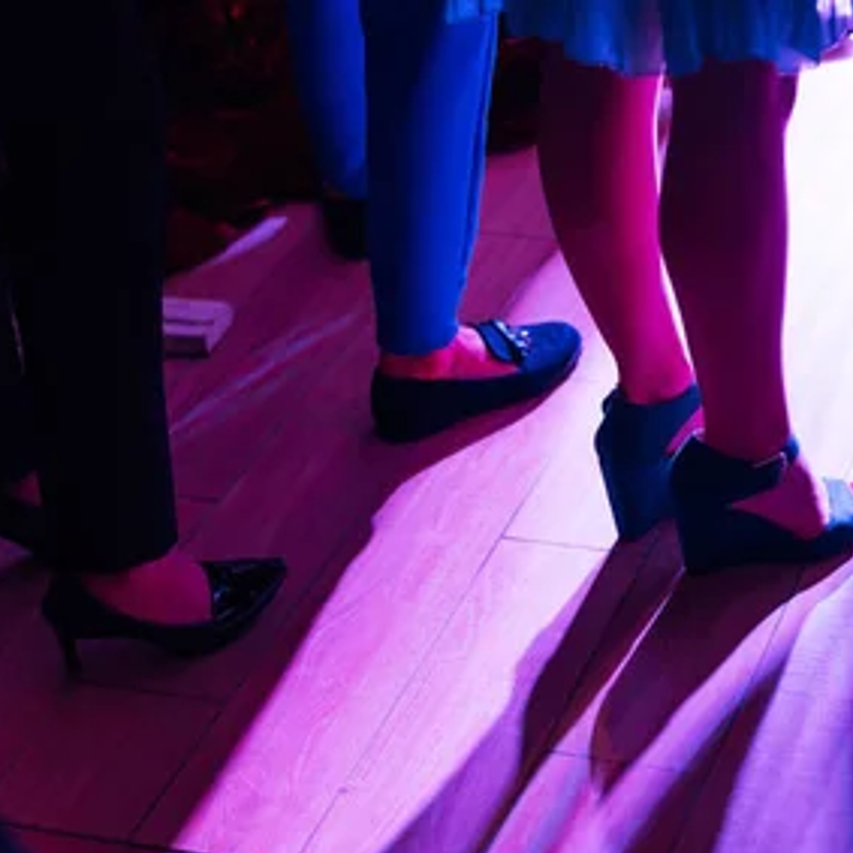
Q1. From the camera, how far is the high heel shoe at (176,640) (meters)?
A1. Depth: 3.171 meters.

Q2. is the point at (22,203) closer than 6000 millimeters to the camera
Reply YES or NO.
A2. YES

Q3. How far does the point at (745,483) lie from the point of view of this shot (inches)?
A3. Close to 125.6 inches.

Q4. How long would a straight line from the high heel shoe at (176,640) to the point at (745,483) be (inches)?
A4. It comes to 22.6 inches.

